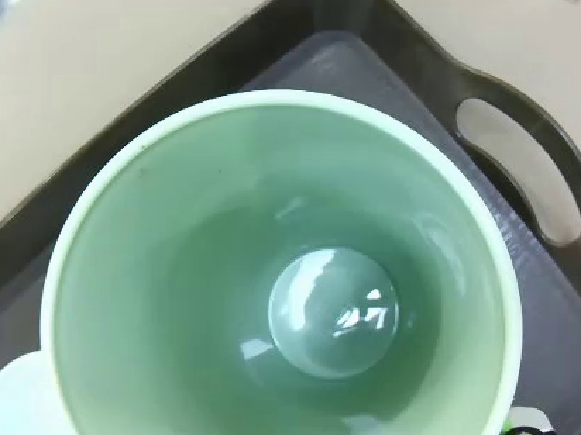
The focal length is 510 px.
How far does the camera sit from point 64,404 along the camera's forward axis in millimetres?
86

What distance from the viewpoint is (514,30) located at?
0.250m

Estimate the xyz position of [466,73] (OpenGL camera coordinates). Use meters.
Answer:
(0.082, 0.066, -0.224)

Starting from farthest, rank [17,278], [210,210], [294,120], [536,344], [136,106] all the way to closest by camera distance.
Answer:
1. [17,278]
2. [136,106]
3. [536,344]
4. [210,210]
5. [294,120]

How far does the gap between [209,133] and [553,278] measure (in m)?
0.198

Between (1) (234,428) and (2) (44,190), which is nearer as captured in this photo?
(1) (234,428)

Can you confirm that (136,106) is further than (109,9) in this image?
No

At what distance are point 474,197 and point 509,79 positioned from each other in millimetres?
203

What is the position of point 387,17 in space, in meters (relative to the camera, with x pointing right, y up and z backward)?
(0.049, 0.100, -0.240)

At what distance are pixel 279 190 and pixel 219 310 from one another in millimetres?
47

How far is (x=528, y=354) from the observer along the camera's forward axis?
22.0 cm

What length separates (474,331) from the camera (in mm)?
93

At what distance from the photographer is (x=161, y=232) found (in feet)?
0.361

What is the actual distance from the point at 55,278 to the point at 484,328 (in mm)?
80

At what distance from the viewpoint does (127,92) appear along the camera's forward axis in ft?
0.916

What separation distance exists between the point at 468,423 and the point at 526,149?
0.196m

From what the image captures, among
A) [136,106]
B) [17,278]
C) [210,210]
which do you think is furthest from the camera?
[17,278]

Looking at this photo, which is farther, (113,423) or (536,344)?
(536,344)

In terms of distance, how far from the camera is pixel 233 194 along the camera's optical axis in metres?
0.119

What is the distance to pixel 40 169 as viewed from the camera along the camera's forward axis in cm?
28.1

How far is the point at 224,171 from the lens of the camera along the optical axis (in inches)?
4.22

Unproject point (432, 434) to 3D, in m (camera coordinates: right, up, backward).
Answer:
(0.028, -0.043, -0.093)

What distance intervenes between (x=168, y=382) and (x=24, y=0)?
31.3 centimetres
